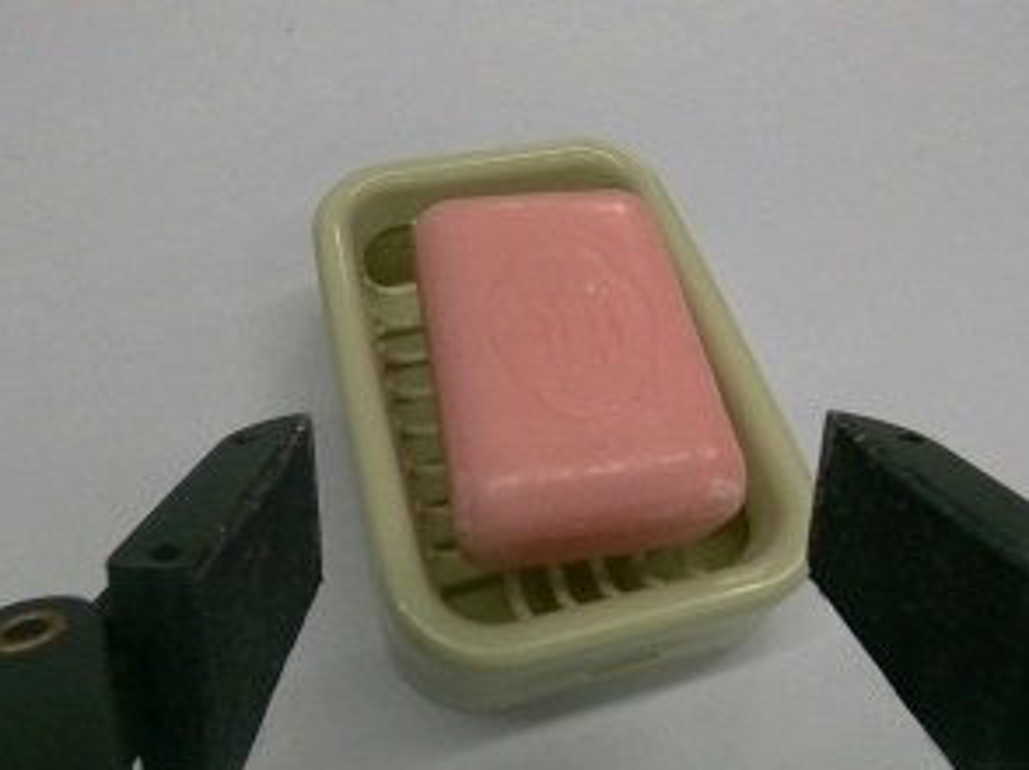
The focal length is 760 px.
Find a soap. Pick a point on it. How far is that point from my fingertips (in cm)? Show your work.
Where the fingertips would meet: pixel (555, 463), depth ≈ 11.2 cm
Soap: pixel (568, 369), depth ≈ 13.9 cm
Ahead = object depth - fingertip depth = 13.9 - 11.2 = 2.7 cm
Right of the fingertips ≈ 0.5 cm
Down from the fingertips ≈ -1.6 cm
Distance = √(ahead² + right² + down²) = √(2.7² + 0.5² + (-1.6)²) = 3.2 cm
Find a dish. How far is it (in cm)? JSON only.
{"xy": [568, 659], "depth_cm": 13.0}
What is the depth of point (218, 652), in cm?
7.0
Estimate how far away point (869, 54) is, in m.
0.264
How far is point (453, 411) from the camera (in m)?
0.136
